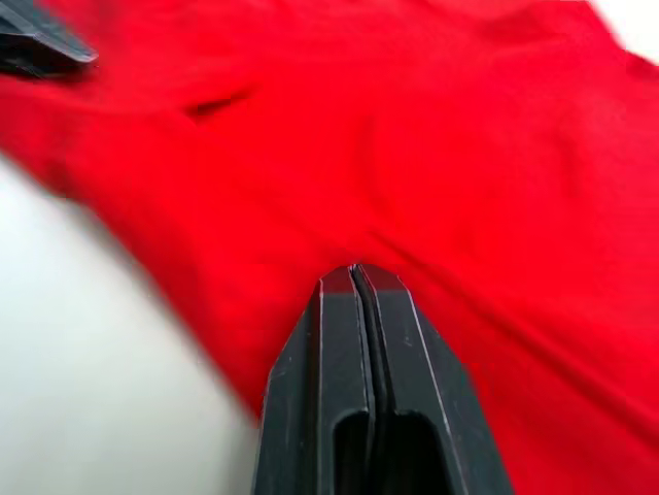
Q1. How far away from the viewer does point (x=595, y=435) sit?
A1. about 7 cm

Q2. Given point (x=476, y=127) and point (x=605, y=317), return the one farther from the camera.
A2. point (x=476, y=127)

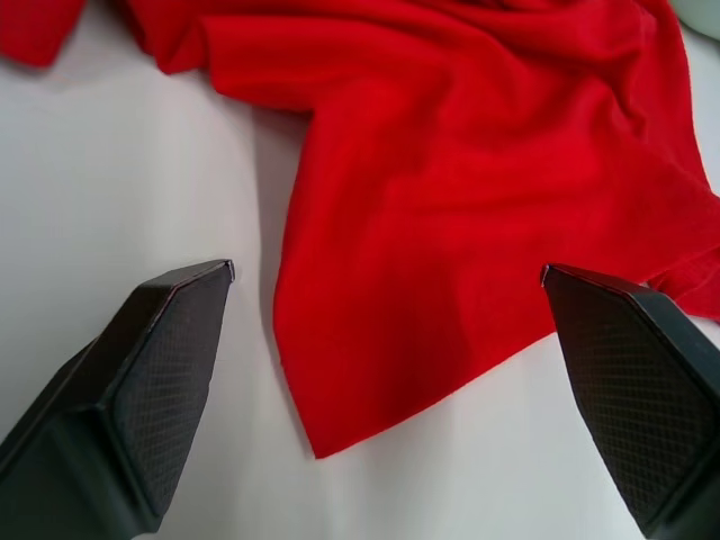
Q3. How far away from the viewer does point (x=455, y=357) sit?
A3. about 11 cm

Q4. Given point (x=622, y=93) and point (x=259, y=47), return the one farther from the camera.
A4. point (x=622, y=93)

